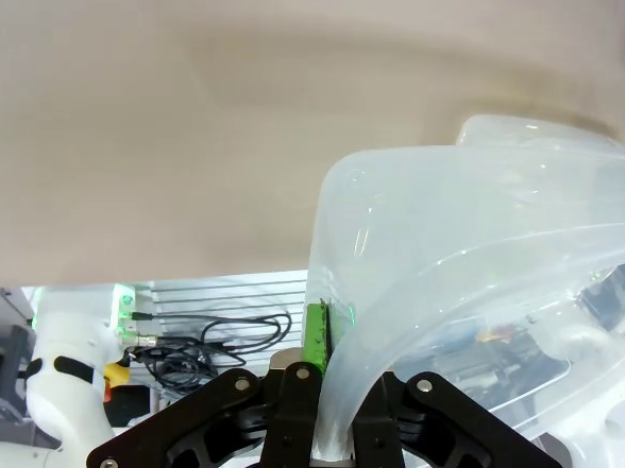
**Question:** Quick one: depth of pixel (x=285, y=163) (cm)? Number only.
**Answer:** 34.3

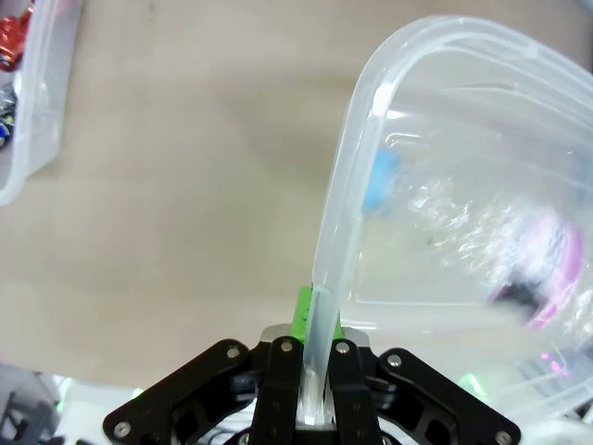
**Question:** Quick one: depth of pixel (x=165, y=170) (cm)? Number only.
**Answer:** 28.7

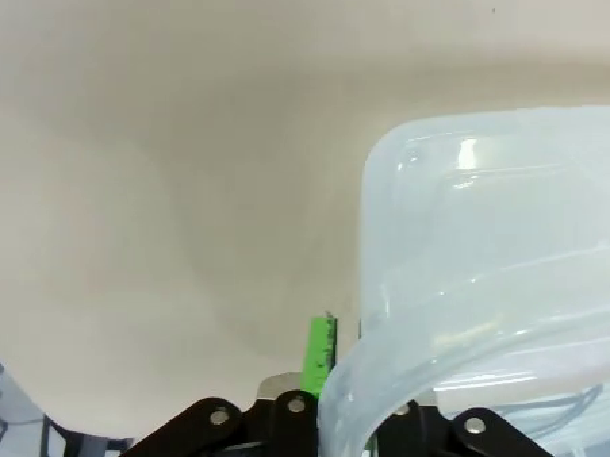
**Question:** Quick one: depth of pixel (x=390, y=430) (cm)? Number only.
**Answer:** 10.0

